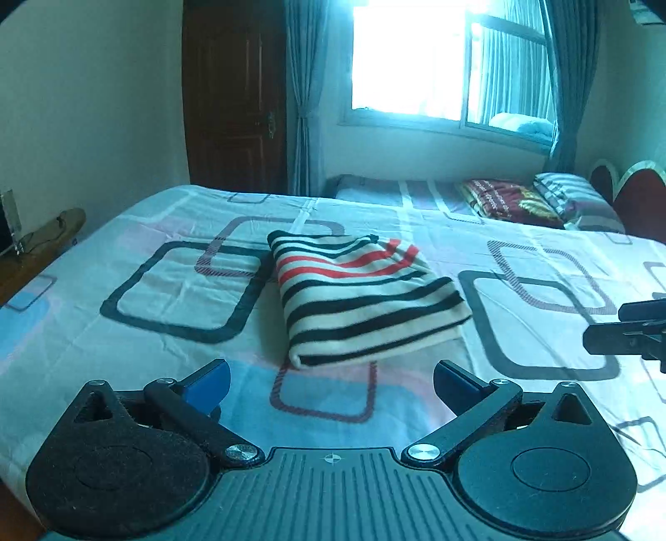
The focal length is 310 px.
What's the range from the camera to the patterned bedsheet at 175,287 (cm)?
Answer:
48.8 cm
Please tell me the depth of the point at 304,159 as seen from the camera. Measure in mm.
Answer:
1870 mm
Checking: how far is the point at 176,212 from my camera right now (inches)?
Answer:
27.9 in
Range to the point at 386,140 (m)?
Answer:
1.883 m
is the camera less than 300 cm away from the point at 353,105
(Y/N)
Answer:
Y
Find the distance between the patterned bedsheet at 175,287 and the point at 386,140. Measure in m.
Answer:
1.825 m
